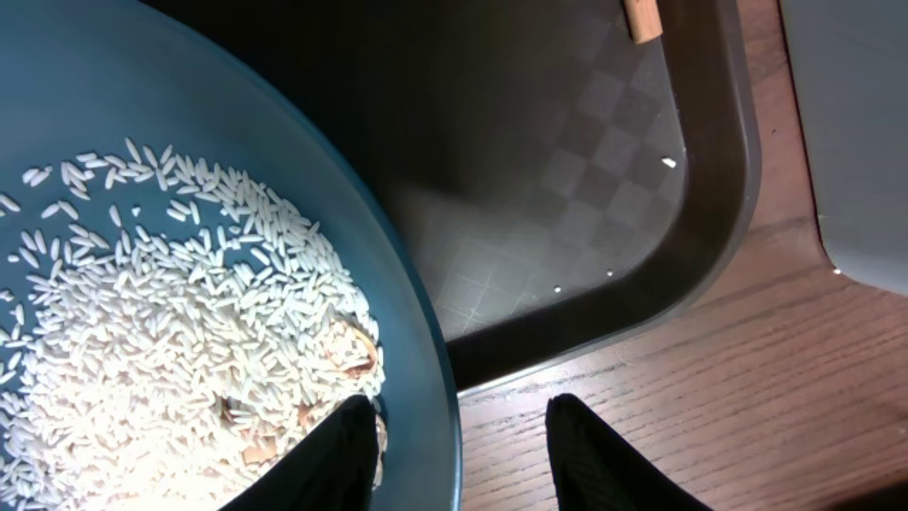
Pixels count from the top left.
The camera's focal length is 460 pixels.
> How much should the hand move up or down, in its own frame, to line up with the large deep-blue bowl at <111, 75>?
Move the gripper 6.3 centimetres up.
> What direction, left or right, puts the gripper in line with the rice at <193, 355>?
Left, that's it.
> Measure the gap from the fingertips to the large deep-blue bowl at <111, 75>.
It measures 11.7 centimetres.
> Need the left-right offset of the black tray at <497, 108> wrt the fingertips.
1.3 centimetres to the right.
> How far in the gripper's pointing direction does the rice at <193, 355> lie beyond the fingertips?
Approx. 3.6 centimetres.
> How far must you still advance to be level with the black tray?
It's 7.1 centimetres.
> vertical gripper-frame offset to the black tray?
Nudge it 5.1 centimetres up.
